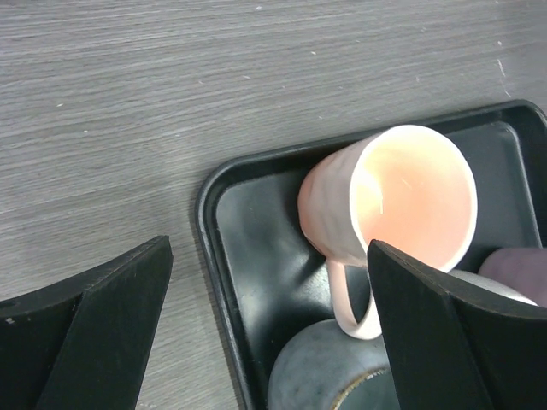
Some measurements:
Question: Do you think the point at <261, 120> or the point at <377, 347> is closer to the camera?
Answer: The point at <377, 347>.

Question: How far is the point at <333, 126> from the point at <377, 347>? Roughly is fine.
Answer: The distance is about 0.17 m.

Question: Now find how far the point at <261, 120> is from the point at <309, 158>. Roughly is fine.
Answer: My estimate is 0.05 m.

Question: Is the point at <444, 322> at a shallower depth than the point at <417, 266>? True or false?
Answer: true

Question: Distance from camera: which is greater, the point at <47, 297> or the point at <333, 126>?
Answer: The more distant is the point at <333, 126>.

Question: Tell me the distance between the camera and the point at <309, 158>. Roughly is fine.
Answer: Somewhere near 0.25 m.

